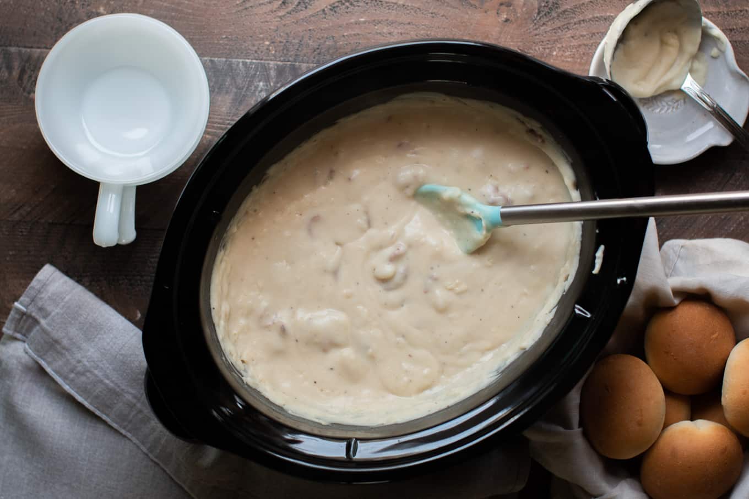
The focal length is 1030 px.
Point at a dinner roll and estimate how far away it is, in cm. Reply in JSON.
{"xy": [622, 407], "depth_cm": 64.6}
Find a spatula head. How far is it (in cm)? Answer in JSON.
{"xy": [460, 214], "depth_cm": 64.4}
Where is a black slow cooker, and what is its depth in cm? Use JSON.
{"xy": [315, 108], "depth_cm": 61.4}
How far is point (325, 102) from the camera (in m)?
0.611
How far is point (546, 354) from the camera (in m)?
0.629
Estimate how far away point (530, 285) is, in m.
0.657
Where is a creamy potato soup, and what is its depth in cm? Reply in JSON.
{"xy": [390, 262], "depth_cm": 65.2}
